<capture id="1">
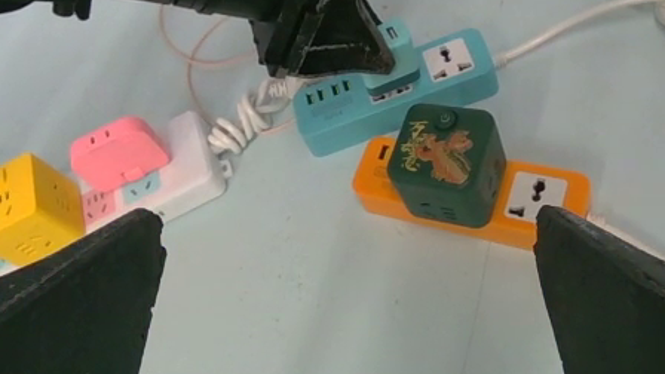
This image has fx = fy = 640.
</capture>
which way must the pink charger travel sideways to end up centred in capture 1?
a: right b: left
a
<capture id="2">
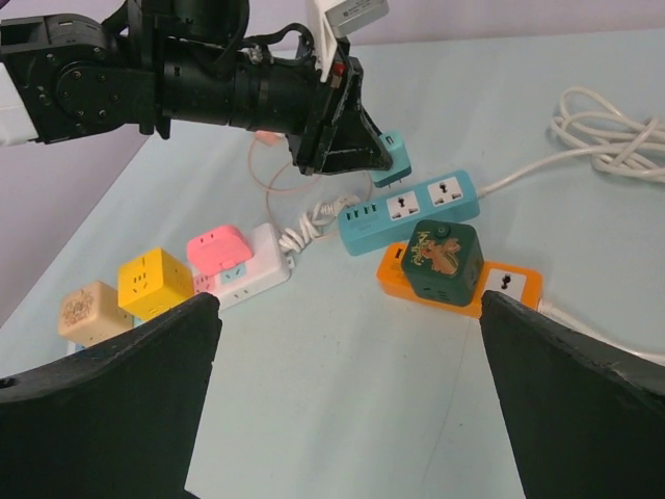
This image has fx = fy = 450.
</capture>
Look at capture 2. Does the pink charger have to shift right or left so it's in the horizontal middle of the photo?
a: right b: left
a
